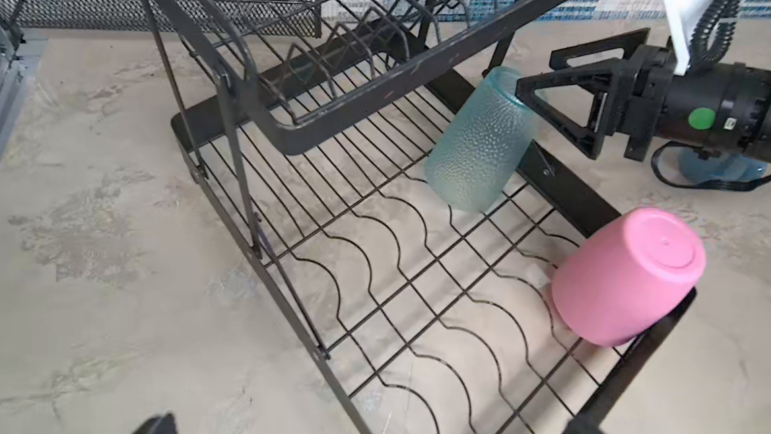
The vertical direction in the picture that takes the opaque pink cup at x=636, y=269 to the grey-teal tumbler at x=472, y=161 is up.
Horizontal move in the image needed to bring the opaque pink cup at x=636, y=269 to the grey-teal tumbler at x=472, y=161: left.
